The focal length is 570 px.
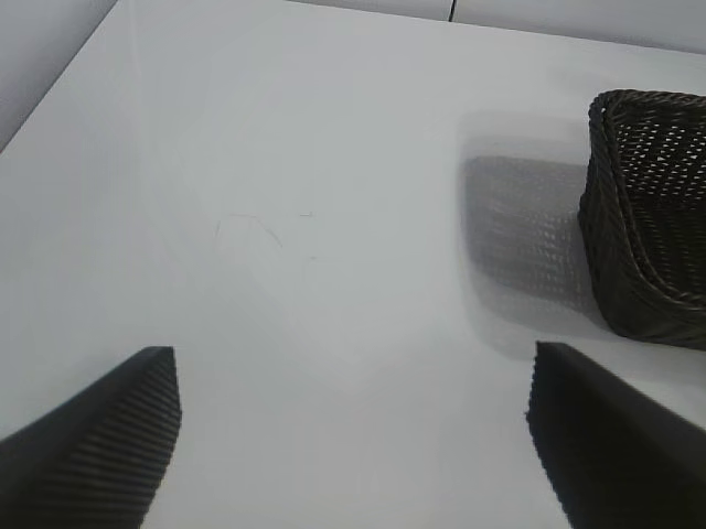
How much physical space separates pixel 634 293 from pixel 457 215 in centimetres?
15.2

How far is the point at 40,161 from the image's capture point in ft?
1.521

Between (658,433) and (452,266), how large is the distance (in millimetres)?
355

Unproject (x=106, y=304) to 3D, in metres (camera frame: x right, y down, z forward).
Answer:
(-0.172, 0.037, 0.389)

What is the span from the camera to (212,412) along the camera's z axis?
1.146 feet

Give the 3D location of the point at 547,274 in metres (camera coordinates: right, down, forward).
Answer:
(0.145, 0.019, 0.442)

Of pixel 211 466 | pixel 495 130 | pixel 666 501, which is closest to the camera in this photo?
pixel 666 501

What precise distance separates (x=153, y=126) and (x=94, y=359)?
8.83 inches

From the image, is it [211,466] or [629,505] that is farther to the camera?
[211,466]

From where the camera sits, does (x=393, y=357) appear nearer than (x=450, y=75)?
Yes

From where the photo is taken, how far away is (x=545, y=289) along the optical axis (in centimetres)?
43.4

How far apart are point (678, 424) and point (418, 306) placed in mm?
325

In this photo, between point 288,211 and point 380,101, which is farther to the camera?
point 380,101

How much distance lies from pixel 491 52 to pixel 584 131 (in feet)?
0.452

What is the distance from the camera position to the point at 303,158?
494mm

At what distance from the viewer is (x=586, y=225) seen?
1.507 ft

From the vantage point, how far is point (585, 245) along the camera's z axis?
1.500 ft

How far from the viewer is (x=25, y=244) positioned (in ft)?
1.352

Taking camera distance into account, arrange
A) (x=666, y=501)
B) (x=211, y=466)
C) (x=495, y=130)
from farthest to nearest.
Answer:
(x=495, y=130) → (x=211, y=466) → (x=666, y=501)

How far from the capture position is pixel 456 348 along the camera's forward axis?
396mm

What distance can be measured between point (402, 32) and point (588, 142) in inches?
9.05

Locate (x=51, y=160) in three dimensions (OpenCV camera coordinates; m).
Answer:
(-0.250, -0.073, 0.465)

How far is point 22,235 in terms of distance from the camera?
0.417 metres
